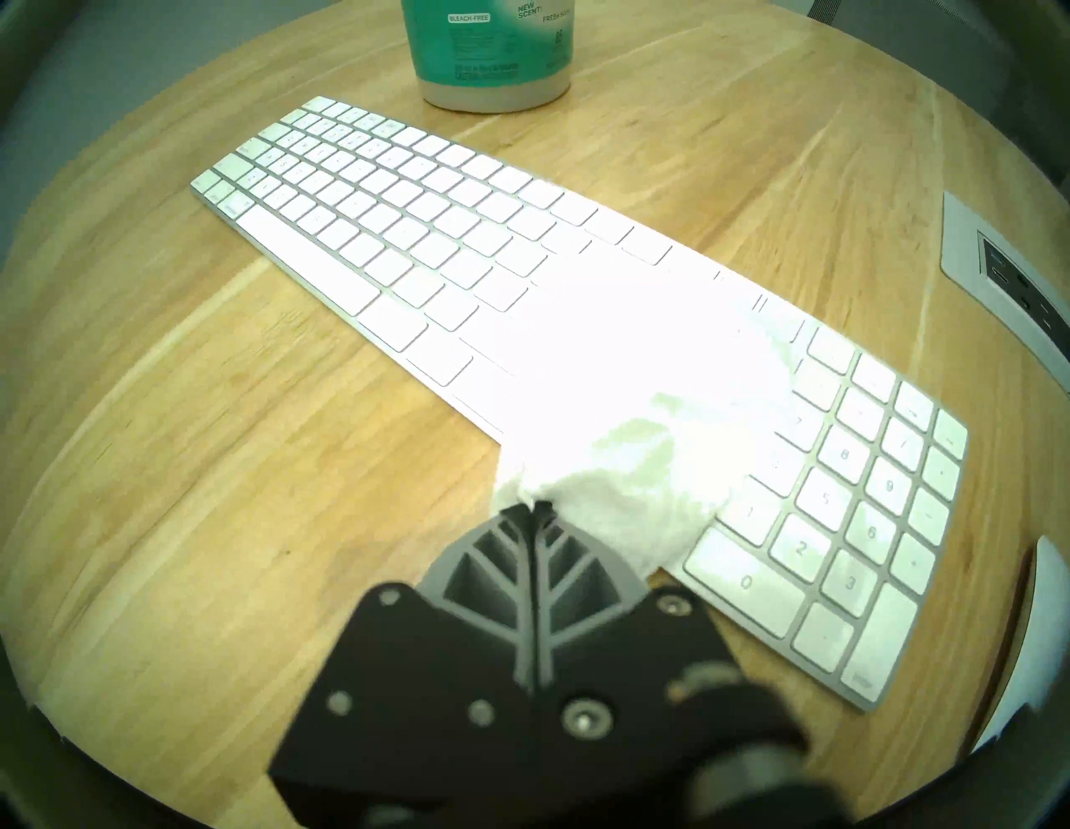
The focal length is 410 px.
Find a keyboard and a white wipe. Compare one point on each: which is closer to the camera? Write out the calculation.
Keyboard: pixel (425, 240), depth ≈ 17.4 cm
White wipe: pixel (655, 398), depth ≈ 13.4 cm
Depths: 13.4 < 17.4
Closer to the camera: white wipe
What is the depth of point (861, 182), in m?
0.211
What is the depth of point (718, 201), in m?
0.195
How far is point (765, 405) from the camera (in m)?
0.131
